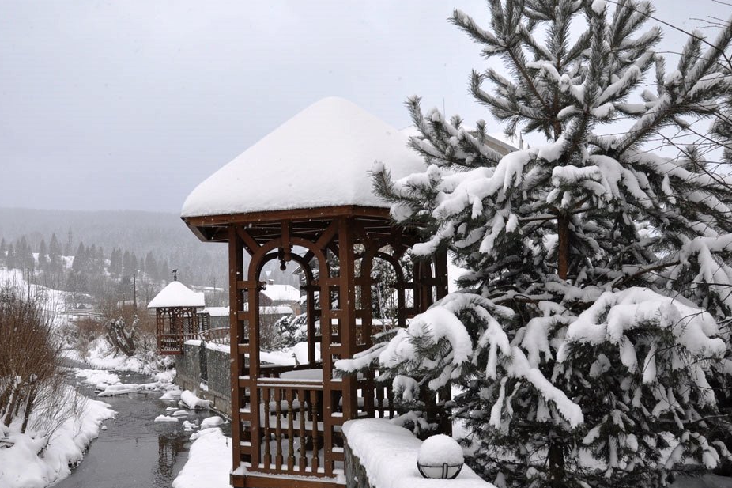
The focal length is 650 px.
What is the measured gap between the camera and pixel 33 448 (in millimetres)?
12267

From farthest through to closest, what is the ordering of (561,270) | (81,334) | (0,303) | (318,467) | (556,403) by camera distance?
1. (81,334)
2. (0,303)
3. (318,467)
4. (561,270)
5. (556,403)

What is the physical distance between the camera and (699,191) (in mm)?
3651

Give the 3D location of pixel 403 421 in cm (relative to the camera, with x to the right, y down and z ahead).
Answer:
(26, 124, 450)

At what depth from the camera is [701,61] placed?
138 inches

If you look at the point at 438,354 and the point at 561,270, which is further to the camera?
the point at 561,270

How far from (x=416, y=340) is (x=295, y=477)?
2609 millimetres

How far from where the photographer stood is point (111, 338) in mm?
30373

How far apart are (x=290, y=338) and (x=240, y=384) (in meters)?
13.6

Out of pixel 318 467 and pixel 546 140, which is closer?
pixel 546 140

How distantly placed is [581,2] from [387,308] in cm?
819

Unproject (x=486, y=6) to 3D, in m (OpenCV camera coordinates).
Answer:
(0.76, -1.51, 4.22)

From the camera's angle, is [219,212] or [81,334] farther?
[81,334]

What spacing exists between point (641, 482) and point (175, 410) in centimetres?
1622

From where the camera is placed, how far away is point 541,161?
356 cm

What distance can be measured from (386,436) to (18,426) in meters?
11.8

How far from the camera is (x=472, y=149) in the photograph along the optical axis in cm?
435

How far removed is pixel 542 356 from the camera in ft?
11.9

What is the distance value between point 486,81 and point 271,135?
226 centimetres

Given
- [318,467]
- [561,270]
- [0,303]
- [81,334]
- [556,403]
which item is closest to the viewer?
[556,403]

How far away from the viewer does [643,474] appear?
12.6 feet

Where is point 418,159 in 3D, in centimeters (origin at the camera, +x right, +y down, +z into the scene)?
(44, -71, 553)

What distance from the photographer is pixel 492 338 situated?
10.9 ft
